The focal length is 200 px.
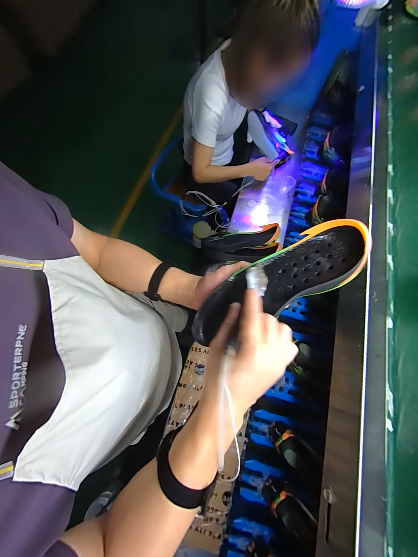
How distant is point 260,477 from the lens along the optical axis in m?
0.638

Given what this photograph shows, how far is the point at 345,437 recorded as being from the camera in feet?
2.143

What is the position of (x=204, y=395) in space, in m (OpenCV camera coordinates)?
(-0.005, 0.132, 0.227)

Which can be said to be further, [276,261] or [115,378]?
[276,261]

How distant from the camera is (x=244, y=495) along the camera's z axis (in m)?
0.625

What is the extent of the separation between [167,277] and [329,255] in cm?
27.0

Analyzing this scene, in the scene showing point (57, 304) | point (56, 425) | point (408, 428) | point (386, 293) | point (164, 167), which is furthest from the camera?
point (164, 167)

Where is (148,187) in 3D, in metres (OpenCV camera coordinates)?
(-0.478, -0.720, 1.599)

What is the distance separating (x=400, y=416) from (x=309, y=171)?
1.074 meters

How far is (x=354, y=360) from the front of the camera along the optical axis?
0.704 m

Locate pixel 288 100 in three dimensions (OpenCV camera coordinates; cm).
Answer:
(45.8, -102.2, 115.6)

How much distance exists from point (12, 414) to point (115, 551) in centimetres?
19.7

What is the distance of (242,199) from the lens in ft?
3.135

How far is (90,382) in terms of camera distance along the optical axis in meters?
0.186

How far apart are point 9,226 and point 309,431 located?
38.59 inches

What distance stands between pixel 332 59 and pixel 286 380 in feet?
4.735

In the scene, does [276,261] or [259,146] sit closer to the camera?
[276,261]

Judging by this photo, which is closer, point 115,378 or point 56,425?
point 56,425

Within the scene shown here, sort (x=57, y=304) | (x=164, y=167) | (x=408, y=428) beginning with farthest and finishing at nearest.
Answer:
(x=164, y=167), (x=408, y=428), (x=57, y=304)

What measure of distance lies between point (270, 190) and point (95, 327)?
0.948 m

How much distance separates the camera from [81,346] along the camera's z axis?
192 mm

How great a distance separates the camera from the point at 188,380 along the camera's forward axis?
660 mm

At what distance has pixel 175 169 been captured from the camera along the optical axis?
1.446m
